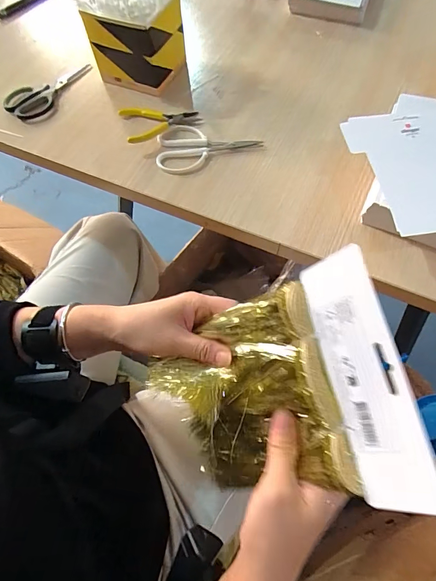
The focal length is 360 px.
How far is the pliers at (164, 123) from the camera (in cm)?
52.2
